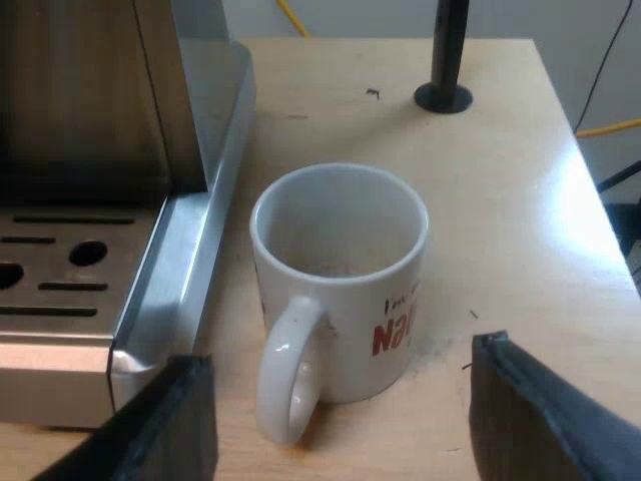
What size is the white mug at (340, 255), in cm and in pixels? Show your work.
Physical size ≈ 12.0 cm
Edges: (337, 163), (345, 401)
Apparent size = √((345 - 337)² + (401 - 163)²) = 238 px
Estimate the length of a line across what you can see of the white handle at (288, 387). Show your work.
Physical size ≈ 6.4 cm
Edges: (282, 443), (299, 297)
Apparent size = √((299 - 282)² + (443 - 297)²) = 147 px
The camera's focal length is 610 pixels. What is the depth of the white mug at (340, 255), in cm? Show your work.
Distance from the camera = focal length × physical size / apparent size = 610 × 12.0 / 238 = 30.8 cm
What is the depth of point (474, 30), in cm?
106.6
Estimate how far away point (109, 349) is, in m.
0.272
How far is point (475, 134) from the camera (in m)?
0.482
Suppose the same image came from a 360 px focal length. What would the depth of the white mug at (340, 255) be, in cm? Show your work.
Distance from the camera = focal length × physical size / apparent size = 360 × 12.0 / 238 = 18.2 cm
